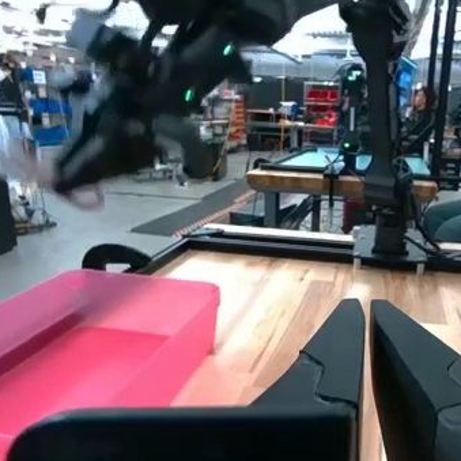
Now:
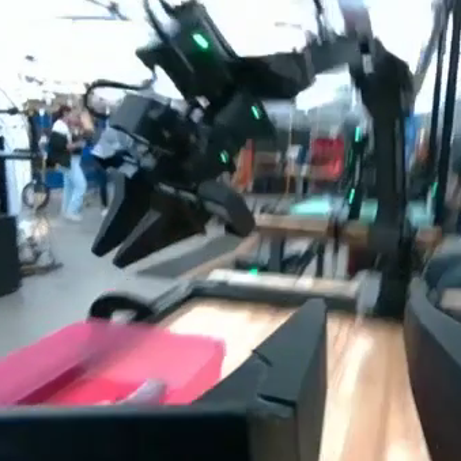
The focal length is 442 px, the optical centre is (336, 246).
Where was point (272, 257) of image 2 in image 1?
[268, 213]
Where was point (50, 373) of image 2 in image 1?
[47, 321]
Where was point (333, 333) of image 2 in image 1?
[330, 282]
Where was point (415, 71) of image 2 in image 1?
[413, 11]
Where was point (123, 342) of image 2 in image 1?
[118, 290]
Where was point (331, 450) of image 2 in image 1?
hidden
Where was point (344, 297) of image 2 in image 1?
[341, 249]
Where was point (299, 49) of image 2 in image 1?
out of view
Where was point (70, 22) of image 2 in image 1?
out of view
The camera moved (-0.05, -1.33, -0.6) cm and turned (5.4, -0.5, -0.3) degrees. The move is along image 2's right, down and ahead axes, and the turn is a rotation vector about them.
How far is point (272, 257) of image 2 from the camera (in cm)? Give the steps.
In image 1: (268, 213)
Lens distortion: small
With the camera's turn undone = (268, 213) rotated by (-5.4, 0.5, 0.3) degrees = (272, 254)
Disparity in y = 254 - 257 = -3 px, too small to triangulate
Depth ≈ 202.9 cm
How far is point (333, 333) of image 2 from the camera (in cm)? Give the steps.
In image 1: (330, 282)
Lens distortion: small
With the camera's turn undone = (330, 282) rotated by (-5.4, 0.5, 0.3) degrees = (334, 324)
Disparity in y = 324 - 333 = -9 px, too small to triangulate
Depth ≈ 67.1 cm
